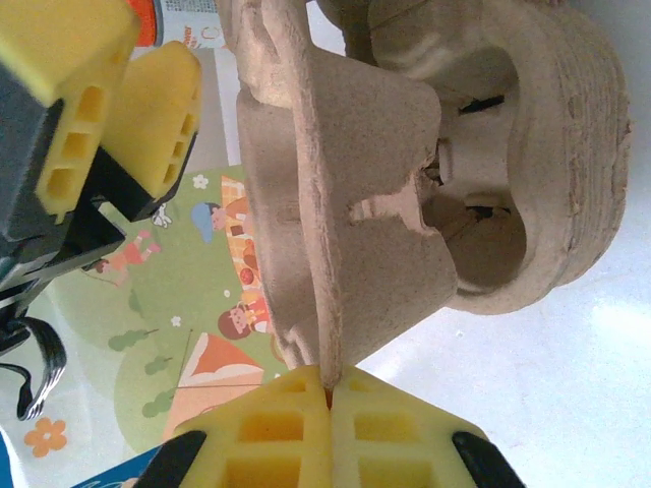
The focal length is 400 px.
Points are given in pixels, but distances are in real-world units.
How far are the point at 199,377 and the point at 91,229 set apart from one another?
0.681 feet

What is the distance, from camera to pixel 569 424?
21.0 centimetres

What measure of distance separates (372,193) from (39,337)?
0.462 ft

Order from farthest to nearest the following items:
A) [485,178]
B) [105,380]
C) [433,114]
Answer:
[105,380] > [485,178] > [433,114]

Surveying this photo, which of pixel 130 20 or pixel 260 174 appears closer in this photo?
pixel 130 20

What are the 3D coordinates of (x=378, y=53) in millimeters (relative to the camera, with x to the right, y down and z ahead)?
(21, -73, 151)

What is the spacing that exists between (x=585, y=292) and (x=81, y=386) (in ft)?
1.074

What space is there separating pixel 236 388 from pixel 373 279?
0.287 meters

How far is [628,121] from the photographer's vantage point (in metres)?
0.122

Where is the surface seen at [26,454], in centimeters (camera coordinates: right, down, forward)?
(-20.3, 14.5, 27.2)

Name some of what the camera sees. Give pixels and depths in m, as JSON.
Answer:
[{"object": "illustrated card", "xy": [152, 334], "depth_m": 0.316}]

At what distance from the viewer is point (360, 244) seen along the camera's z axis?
9.2cm

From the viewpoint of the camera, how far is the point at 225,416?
6.8 centimetres

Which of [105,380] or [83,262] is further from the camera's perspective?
[105,380]

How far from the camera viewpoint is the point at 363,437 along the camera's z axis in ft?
0.229

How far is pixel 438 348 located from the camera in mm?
278

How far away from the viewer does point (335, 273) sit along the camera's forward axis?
3.07 inches

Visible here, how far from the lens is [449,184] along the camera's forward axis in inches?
7.37
